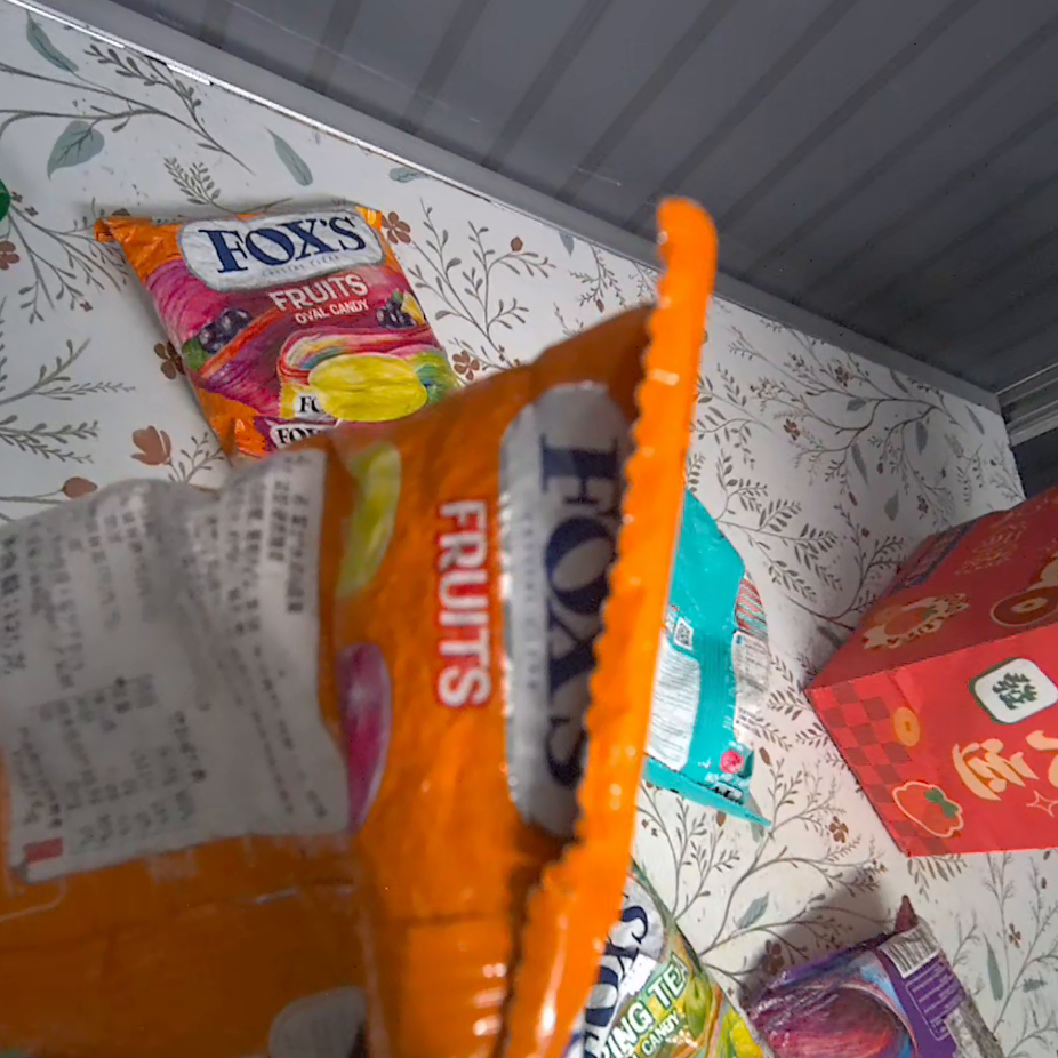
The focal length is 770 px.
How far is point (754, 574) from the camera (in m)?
0.461
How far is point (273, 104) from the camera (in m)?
0.380
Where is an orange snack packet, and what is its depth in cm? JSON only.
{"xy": [185, 775], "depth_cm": 9.8}
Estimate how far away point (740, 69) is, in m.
0.423
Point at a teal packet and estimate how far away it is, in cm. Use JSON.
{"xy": [711, 671], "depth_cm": 35.9}
